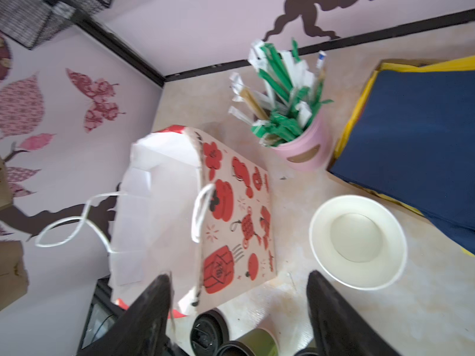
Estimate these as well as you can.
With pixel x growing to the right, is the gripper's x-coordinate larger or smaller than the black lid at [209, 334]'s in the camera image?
larger
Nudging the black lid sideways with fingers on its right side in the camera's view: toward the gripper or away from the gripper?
away from the gripper
